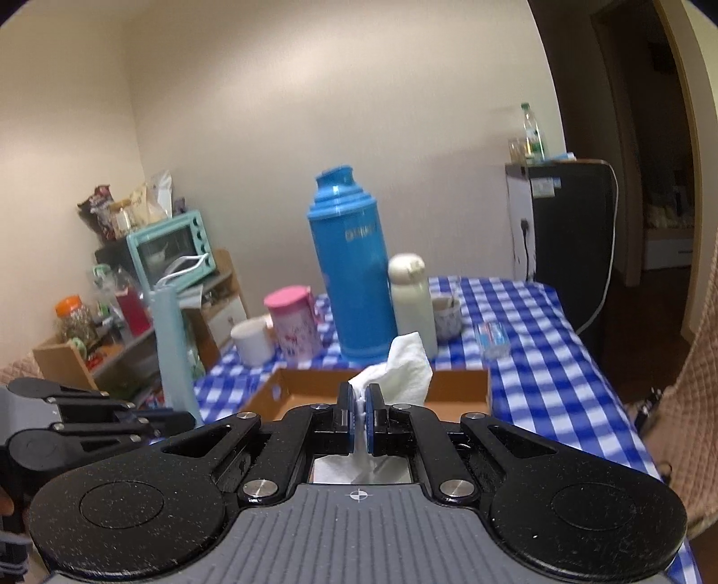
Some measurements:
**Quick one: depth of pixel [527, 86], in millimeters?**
Looks like 907 millimeters.

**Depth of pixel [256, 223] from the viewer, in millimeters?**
1358 millimeters from the camera.

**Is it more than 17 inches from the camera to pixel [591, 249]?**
Yes.

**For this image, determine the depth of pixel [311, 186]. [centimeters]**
125.3 centimeters, roughly.

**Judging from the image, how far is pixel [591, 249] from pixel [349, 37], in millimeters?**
The distance is about 1140 millimeters.

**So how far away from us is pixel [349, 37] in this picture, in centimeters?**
About 96.8 centimeters from the camera.

